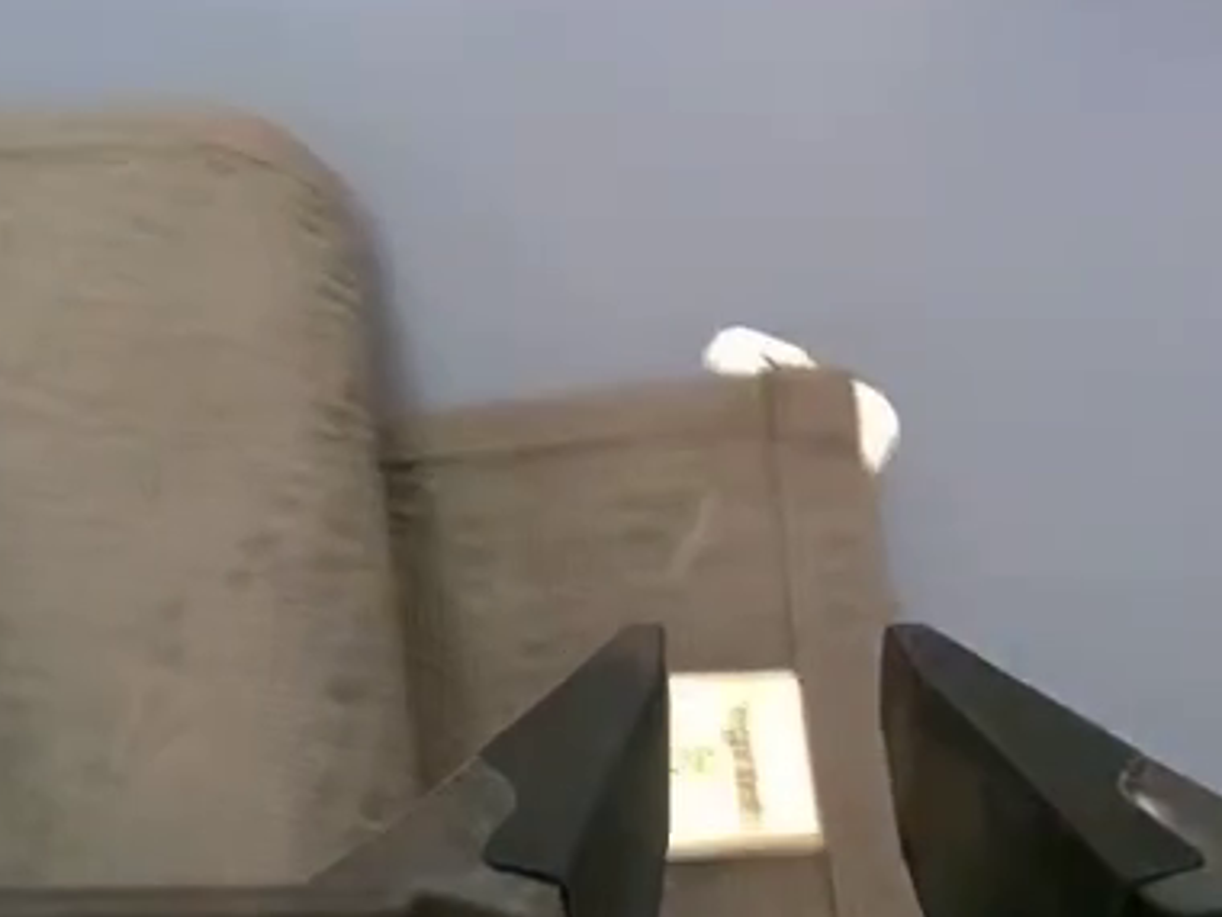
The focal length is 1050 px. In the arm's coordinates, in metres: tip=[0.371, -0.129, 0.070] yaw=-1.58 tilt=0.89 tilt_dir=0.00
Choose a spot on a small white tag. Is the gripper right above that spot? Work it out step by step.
Small white tag: at (741, 767)
Where the gripper would land: (752, 809)
Gap right in the image ~ -0.002 m
Gap up in the image ~ 0.006 m
Image right, in the arm's axes = (cos(yaw), sin(yaw)) = (cos(-1.58), sin(-1.58)) = (-0.009, -1.000)
Image up, in the arm's axes = (-sin(yaw), cos(yaw)) = (1.000, -0.009)
Move = gap right * image right + gap up * image up = -0.002 * (-0.009, -1.000) + 0.006 * (1.000, -0.009) = (0.006, 0.002) m
New position = tip + move = (0.371, -0.129) + (0.006, 0.002) = (0.377, -0.127) m
Distance to move = sqrt(0.006**2 + 0.002**2) = 0.006 m
Lined up (within 0.02 m)? 0.006 < 0.02, so yes
